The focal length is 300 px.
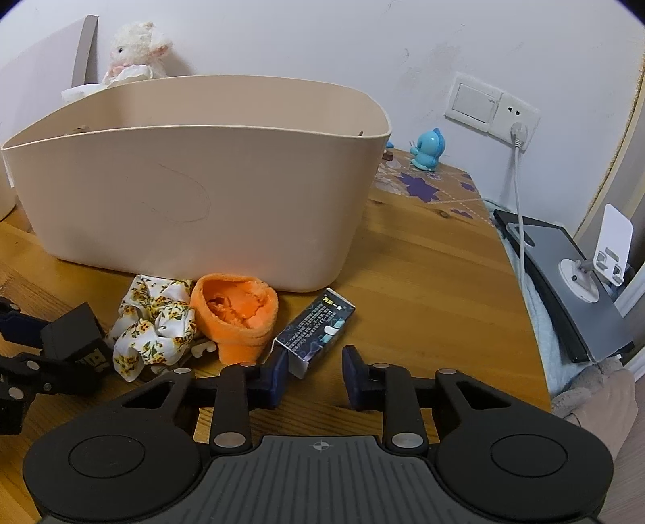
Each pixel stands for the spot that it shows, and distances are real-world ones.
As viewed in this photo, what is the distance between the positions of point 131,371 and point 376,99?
522 millimetres

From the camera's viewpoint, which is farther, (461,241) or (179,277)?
(461,241)

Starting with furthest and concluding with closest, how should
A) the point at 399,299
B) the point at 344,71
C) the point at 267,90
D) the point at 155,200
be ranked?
1. the point at 344,71
2. the point at 267,90
3. the point at 399,299
4. the point at 155,200

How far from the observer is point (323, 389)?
16.7 centimetres

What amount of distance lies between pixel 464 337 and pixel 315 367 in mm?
119

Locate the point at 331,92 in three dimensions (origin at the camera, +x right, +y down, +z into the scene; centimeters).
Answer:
(1.2, -19.4, 26.4)

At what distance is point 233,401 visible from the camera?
0.07m

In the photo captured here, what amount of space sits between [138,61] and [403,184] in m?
0.51

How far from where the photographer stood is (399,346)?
7.74 inches

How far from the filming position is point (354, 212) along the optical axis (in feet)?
0.55

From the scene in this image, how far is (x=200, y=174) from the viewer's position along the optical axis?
0.13 m

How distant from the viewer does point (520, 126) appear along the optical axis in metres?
0.40

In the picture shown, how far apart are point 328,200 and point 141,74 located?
49.0 centimetres

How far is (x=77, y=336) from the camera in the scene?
0.410ft

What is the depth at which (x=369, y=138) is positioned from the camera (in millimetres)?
127

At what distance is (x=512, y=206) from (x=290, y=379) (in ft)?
1.89

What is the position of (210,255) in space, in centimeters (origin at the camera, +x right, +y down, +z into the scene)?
(-6.6, -1.6, 17.4)

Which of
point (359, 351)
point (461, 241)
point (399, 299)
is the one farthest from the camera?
point (461, 241)

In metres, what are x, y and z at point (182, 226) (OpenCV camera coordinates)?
(-0.078, -0.032, 0.157)

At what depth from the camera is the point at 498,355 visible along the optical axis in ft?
0.66

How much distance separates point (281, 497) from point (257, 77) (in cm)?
33.6

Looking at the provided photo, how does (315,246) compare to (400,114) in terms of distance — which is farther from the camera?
(400,114)
